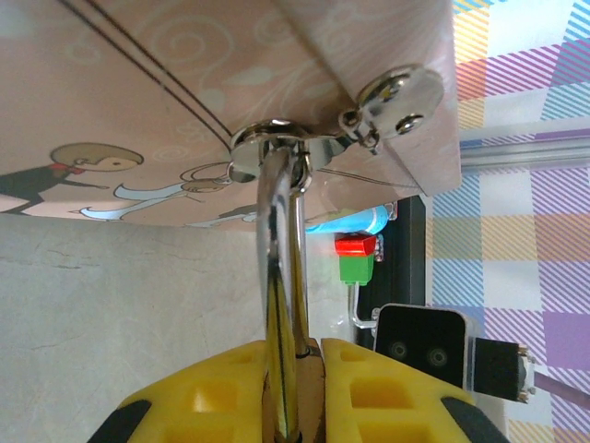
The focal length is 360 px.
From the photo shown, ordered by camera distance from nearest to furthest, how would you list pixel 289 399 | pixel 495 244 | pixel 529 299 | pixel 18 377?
pixel 289 399 < pixel 18 377 < pixel 529 299 < pixel 495 244

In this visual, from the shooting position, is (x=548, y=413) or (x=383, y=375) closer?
(x=383, y=375)

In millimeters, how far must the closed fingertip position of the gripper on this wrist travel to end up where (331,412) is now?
33

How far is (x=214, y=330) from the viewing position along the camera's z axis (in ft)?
0.671

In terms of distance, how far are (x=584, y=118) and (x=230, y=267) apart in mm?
686

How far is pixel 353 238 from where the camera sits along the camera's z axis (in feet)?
1.310

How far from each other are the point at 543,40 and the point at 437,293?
17.13 inches

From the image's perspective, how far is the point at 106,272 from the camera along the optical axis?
0.469 ft

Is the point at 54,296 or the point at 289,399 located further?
the point at 54,296

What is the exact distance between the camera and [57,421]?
0.124m

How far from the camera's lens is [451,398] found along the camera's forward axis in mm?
62

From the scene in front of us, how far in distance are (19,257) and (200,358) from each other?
107 millimetres

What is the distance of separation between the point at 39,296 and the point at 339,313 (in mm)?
333

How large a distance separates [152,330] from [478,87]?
1.975 feet

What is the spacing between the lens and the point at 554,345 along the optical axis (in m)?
0.585

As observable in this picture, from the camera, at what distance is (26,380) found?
11.6 centimetres

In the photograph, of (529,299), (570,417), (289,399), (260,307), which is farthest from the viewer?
(529,299)

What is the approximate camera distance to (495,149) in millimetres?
703

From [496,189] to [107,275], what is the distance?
743 mm

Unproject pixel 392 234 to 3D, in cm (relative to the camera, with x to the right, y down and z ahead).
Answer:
(13.2, 1.6, 46.5)

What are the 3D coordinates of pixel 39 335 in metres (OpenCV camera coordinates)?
(-0.084, 0.038, 0.119)

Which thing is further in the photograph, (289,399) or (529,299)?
(529,299)

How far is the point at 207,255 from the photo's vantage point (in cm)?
20.1

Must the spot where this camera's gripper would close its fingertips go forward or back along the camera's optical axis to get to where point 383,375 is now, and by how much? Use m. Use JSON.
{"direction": "back", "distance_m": 0.022}

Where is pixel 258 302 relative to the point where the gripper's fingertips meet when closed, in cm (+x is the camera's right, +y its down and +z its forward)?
(-2.2, 1.9, 15.6)

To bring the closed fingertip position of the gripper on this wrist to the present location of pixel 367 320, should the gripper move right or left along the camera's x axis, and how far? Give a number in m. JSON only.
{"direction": "right", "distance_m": 0.095}

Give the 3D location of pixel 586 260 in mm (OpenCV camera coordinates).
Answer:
(504, 64, 607)
